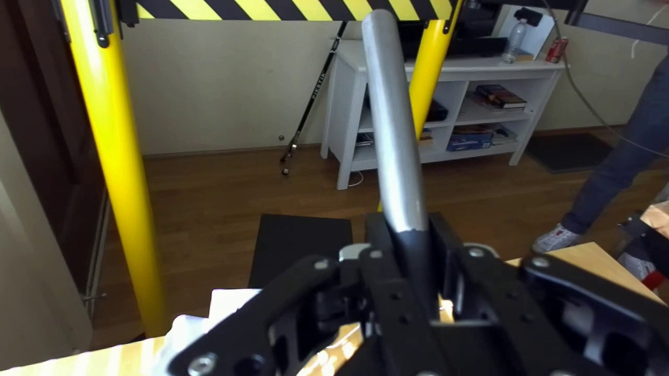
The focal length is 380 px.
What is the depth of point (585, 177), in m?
2.29
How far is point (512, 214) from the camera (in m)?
1.92
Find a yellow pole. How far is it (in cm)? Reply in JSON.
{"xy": [98, 61], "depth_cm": 53.4}
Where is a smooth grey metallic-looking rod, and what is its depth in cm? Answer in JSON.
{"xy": [400, 178], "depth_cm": 15.2}
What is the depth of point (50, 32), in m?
1.20
